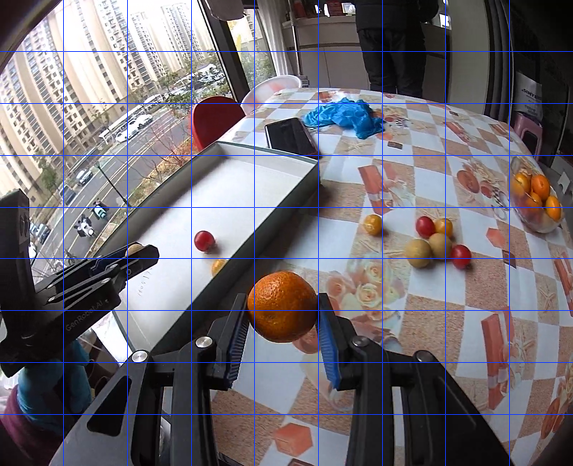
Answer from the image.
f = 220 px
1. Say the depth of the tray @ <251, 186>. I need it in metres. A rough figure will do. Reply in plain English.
0.30 m from the camera.
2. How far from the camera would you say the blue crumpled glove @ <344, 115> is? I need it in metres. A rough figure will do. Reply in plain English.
I'd estimate 0.34 m.
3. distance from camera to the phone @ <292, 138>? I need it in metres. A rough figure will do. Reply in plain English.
Around 0.35 m.
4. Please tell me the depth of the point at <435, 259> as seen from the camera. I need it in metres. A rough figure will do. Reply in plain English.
Depth: 0.18 m.
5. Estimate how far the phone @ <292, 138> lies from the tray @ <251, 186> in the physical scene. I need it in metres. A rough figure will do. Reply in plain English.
That's roughly 0.13 m.
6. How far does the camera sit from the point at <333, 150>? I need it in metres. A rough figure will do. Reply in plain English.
The camera is 0.32 m from the point at <333, 150>.
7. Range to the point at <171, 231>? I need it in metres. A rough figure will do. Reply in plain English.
0.28 m from the camera.
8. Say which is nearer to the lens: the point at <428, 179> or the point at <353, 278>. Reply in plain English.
The point at <353, 278> is closest.
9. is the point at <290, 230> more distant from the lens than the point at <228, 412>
Yes.
